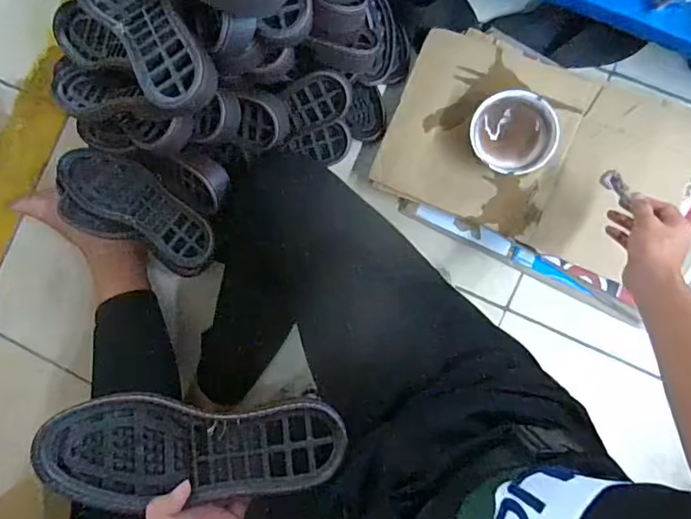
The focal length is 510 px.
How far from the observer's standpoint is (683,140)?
72.4 centimetres

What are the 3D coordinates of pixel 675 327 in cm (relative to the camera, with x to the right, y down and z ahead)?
(30.6, 5.9, 50.2)

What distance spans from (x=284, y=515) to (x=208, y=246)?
0.349 m

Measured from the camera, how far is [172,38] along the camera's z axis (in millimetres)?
495

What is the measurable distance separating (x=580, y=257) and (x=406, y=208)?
10.26 inches

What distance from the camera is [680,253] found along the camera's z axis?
0.560 m

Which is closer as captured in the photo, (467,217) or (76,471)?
(76,471)

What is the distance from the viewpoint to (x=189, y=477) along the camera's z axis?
0.455 meters

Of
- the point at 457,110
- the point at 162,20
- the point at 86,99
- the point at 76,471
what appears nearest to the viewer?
the point at 76,471

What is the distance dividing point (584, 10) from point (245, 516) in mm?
726

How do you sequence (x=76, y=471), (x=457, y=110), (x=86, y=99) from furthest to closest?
(x=457, y=110), (x=86, y=99), (x=76, y=471)

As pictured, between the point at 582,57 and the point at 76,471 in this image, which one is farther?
the point at 582,57

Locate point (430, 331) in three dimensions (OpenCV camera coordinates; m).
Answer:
(0.083, 0.067, 0.527)

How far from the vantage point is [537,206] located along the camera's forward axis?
2.466ft

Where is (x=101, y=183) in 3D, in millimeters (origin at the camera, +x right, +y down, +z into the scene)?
(-350, -111, 708)

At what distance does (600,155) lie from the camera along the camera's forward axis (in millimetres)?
735

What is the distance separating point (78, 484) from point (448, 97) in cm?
65.2

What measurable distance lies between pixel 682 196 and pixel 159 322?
31.01 inches

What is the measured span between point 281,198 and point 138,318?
0.298 m

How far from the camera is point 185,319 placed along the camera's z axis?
858mm

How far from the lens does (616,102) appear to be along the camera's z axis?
2.376 feet

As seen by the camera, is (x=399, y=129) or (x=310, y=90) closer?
(x=310, y=90)

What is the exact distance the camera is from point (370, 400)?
498 mm
